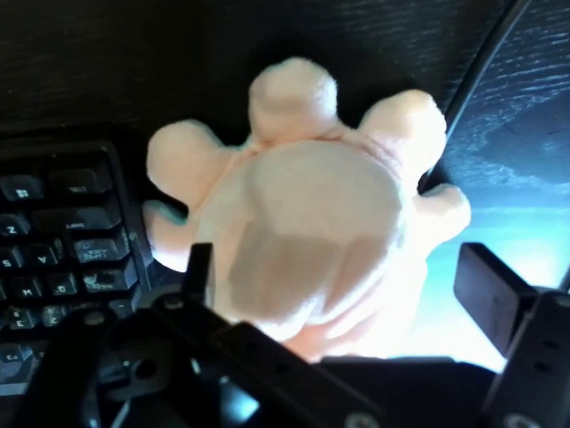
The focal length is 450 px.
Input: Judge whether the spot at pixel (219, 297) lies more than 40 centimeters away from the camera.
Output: no
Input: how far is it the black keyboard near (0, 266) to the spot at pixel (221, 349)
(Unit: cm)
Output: I'd say 18.6 centimeters.
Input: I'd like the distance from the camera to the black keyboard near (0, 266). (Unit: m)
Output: I'd estimate 0.220 meters.
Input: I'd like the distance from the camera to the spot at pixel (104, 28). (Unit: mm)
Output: 198 millimeters, roughly.
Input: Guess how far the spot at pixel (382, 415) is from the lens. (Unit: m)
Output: Somewhere near 0.072 meters.
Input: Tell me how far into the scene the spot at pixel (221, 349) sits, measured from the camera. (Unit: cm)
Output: The spot at pixel (221, 349) sits about 8.9 centimeters away.
